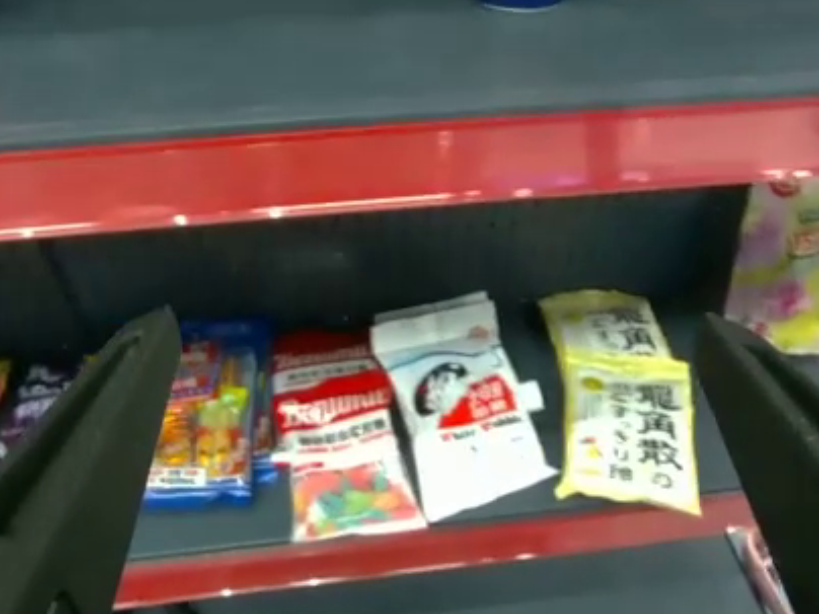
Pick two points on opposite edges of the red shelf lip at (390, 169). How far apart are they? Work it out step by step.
True size ≈ 4.0 cm
Opposite edges: (387, 124), (393, 207)
Size in pixels = sqrt((393 - 387)^2 + (207 - 124)^2) = 83 px
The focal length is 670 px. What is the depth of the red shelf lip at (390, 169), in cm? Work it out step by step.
Depth = focal length * true size / size in pixels = 670 * 4.0 / 83 = 32.3 cm
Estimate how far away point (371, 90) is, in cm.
34.7
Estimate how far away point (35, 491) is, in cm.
8.5
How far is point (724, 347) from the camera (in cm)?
11.6
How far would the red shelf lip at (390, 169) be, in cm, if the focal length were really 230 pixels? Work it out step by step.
Depth = focal length * true size / size in pixels = 230 * 4.0 / 83 = 11.1 cm
